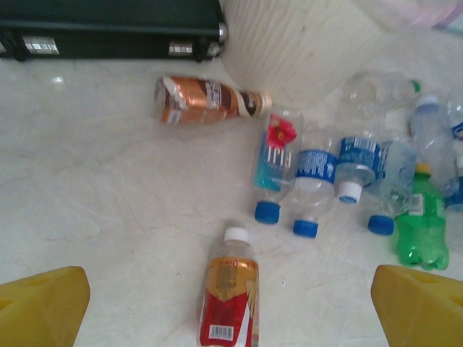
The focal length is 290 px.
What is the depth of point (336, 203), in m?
0.428
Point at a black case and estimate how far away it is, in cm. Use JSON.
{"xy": [160, 29], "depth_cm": 36.2}
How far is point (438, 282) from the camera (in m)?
0.076
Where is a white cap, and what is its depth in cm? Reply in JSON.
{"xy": [349, 191], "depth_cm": 39.1}
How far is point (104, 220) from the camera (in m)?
0.333
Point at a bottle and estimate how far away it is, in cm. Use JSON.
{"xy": [228, 323], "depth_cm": 27.5}
